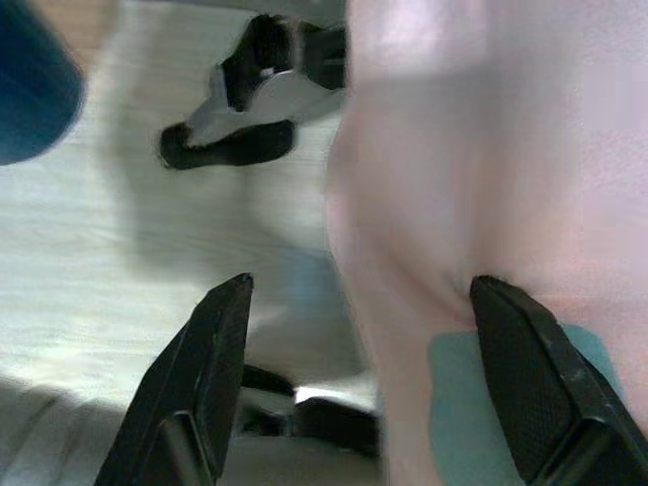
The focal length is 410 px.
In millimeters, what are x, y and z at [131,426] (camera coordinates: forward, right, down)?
(66, -32, 31)

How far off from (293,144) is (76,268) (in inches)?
13.38

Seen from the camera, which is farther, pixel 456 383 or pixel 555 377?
pixel 456 383

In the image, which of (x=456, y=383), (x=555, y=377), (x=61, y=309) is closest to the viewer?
(x=555, y=377)

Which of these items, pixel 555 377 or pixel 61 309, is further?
pixel 61 309

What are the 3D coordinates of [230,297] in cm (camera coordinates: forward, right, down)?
(9.5, -2.2, 1.4)

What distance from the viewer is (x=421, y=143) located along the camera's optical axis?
0.121m

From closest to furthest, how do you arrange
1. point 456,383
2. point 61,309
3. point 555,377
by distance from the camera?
1. point 555,377
2. point 456,383
3. point 61,309

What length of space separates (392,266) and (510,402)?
0.048m

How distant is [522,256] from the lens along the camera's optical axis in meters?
0.104

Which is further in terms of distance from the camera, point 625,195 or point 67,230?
point 67,230

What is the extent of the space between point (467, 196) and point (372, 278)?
3.6cm

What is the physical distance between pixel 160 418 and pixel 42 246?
589 millimetres

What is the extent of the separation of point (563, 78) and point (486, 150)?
2.4 centimetres

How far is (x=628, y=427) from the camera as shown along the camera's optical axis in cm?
6.4

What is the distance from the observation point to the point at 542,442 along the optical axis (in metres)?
0.076

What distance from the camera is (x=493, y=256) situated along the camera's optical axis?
0.107 meters

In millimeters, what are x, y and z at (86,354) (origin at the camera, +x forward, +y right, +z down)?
(542, -323, 158)

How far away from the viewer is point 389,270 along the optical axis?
4.77 inches

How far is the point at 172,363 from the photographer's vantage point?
7.6cm

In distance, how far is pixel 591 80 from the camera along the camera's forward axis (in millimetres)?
94

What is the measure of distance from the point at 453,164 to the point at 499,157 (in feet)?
0.042

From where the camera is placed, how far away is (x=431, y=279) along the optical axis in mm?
113
